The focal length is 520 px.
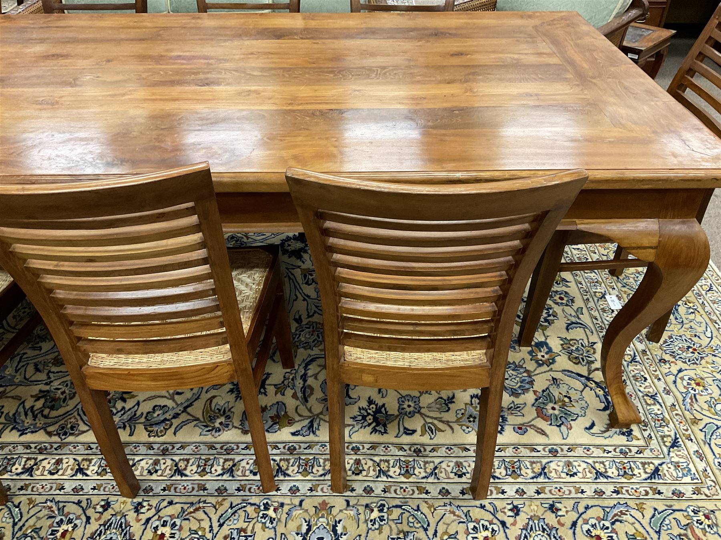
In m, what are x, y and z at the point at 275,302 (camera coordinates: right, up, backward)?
(-0.23, -0.09, -1.43)

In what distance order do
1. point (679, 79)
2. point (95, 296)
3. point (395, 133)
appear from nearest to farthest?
point (95, 296) < point (395, 133) < point (679, 79)

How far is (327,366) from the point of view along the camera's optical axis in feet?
3.56

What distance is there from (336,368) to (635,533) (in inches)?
32.2

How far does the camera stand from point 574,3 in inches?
89.4

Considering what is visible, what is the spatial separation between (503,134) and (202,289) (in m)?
0.70

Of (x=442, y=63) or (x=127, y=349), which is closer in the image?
(x=127, y=349)

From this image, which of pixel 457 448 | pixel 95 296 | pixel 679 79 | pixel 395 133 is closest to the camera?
pixel 95 296

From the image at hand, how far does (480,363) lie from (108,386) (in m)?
0.77

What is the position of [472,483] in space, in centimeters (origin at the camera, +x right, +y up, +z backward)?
(28, -53, -130)

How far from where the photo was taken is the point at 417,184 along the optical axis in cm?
100

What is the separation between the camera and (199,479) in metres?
1.33

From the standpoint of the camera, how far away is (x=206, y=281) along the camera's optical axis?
97 centimetres

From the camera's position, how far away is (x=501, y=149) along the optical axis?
3.51 ft

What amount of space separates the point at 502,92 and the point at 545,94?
0.11 meters

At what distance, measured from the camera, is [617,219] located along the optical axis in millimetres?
1079

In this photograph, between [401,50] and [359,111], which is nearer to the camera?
[359,111]

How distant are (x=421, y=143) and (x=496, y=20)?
951mm

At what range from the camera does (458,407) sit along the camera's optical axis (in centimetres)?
149

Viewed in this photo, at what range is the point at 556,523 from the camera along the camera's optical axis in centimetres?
124

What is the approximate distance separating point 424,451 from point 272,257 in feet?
2.14

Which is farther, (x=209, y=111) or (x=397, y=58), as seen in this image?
(x=397, y=58)

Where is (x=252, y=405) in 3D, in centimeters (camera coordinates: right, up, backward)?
(-24, -30, -116)
